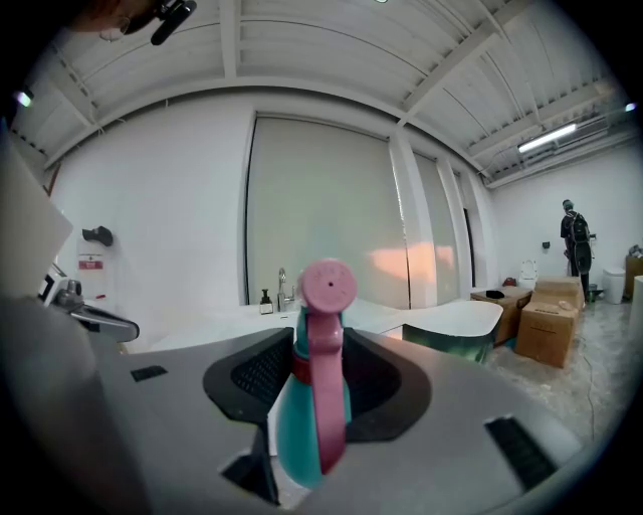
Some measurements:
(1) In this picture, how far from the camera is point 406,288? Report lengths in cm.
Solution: 142 centimetres
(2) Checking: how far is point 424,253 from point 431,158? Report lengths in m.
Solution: 1.85 metres
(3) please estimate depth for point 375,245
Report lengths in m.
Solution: 1.36 metres
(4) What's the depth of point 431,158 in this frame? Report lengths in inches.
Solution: 76 inches
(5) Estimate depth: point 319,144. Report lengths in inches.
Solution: 53 inches
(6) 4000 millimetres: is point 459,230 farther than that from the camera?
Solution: no
